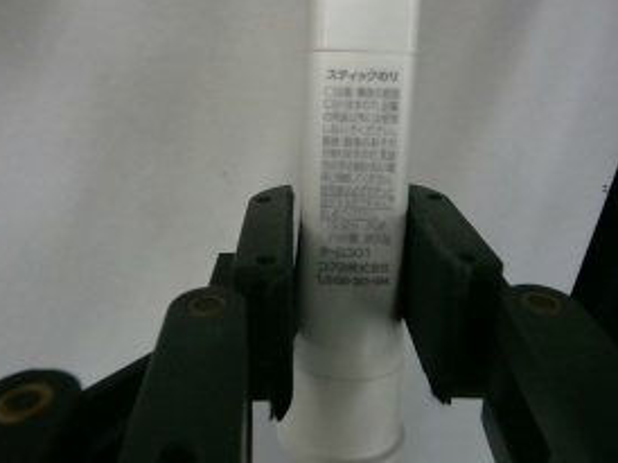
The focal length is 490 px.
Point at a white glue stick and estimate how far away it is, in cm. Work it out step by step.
Pixel: (357, 202)
Edges: (301, 220), (405, 225)
Size in the image = √((405 − 301)² + (225 − 220)²) = 104 px
Real size ≈ 1.7 cm
Distance from the camera = focal length × real size ÷ size in the image = 490 × 1.7 ÷ 104 = 8.0 cm
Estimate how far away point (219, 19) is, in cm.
16.0
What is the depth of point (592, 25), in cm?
19.1
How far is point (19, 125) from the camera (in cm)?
14.8
